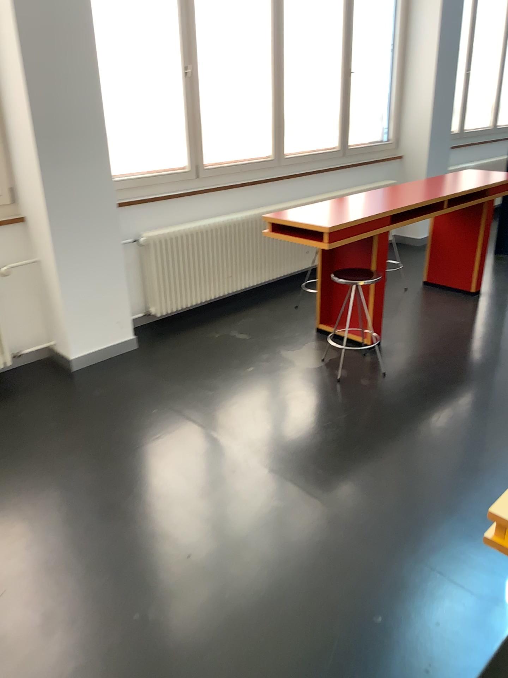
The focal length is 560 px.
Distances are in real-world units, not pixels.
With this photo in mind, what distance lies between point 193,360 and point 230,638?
2.03m

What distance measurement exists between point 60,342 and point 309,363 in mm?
1553

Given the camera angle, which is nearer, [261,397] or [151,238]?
[261,397]

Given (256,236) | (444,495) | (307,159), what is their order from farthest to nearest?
(307,159) → (256,236) → (444,495)

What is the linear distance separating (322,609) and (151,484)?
3.06ft

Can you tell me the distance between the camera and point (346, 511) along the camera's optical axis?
2.24 meters

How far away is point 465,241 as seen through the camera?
4438mm

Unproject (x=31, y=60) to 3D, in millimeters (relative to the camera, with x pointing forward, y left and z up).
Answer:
(2848, 1119, 1369)

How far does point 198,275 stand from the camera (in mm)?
4246

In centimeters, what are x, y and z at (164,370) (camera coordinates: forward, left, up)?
(346, 55, -24)

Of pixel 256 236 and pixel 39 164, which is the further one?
pixel 256 236

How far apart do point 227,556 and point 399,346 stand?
2092mm

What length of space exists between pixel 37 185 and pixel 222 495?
1975 mm

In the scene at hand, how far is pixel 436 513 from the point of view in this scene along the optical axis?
221 cm

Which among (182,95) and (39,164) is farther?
(182,95)

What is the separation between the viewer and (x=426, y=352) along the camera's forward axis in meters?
3.59

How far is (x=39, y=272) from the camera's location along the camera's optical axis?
3426 millimetres

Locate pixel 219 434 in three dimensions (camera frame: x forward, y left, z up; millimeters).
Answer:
(2795, 165, -510)

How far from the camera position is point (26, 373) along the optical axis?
3.41m

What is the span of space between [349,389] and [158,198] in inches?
76.4

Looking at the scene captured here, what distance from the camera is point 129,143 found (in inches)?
152

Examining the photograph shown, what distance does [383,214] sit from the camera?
133 inches

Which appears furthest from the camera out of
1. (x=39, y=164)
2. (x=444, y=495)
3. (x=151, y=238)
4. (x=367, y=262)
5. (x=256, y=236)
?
(x=256, y=236)
